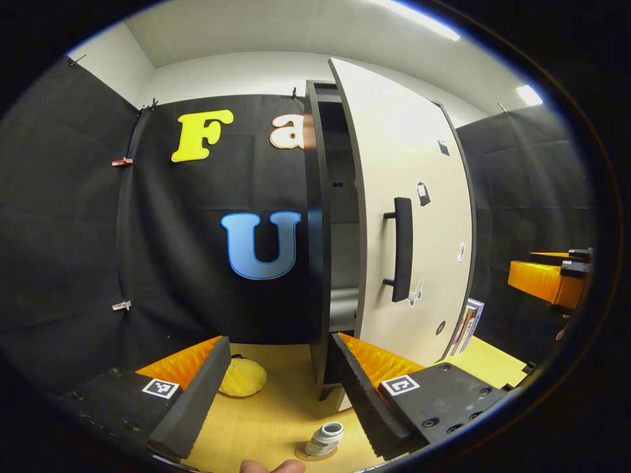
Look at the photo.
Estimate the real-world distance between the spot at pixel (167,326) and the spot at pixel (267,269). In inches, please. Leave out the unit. 23.1
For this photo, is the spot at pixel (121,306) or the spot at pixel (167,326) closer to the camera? spot at pixel (121,306)
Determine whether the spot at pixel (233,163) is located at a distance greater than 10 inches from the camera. yes
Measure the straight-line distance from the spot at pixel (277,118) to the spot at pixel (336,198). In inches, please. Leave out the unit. 22.8
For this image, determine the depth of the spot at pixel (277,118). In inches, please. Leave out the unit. 33.8
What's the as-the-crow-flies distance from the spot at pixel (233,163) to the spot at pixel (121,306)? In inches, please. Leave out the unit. 34.2
